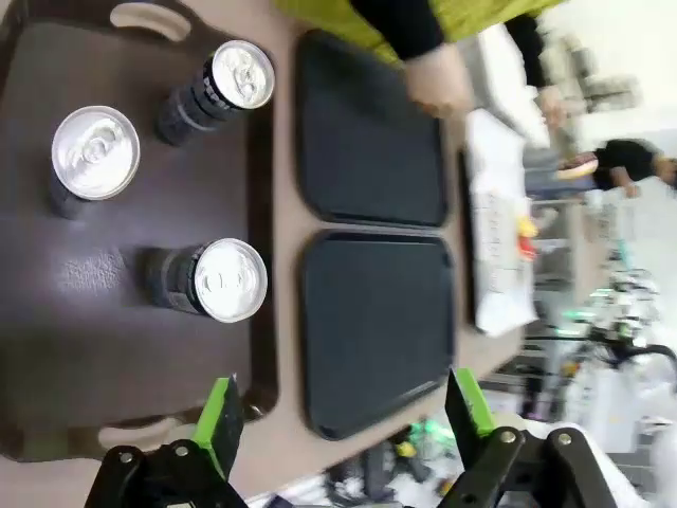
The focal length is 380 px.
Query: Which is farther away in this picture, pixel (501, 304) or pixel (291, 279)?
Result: pixel (501, 304)
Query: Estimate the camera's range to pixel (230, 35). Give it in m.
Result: 0.340 metres
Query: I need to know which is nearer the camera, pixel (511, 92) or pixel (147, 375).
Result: pixel (147, 375)
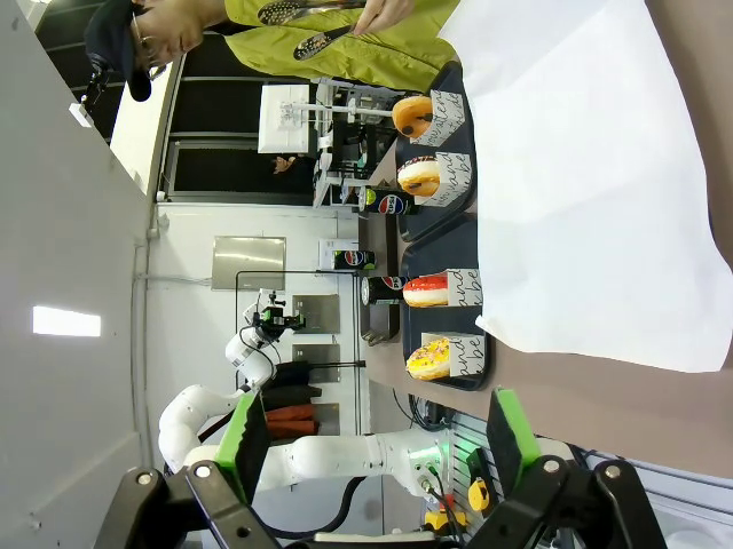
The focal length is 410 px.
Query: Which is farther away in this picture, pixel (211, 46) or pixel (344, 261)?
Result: pixel (211, 46)
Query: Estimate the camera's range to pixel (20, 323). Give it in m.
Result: 2.097 metres
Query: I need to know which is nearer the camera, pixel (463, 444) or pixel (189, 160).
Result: pixel (463, 444)
